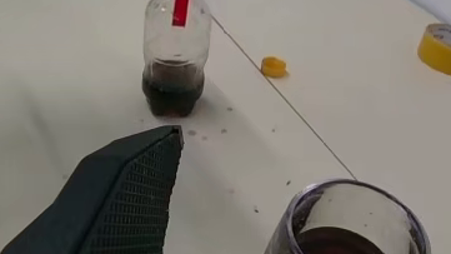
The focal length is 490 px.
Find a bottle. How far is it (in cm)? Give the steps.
Location: (173, 50)
Opposite edges: (142, 50), (207, 53)
Size in the image = sqrt((207 - 142)^2 + (53 - 50)^2) = 65 px
Physical size: about 6.2 cm
Distance from the camera = focal length * physical size / size in the image = 490 * 6.2 / 65 = 46.7 cm
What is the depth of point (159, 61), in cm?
46.5
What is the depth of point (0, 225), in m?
0.353
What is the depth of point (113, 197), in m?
0.069
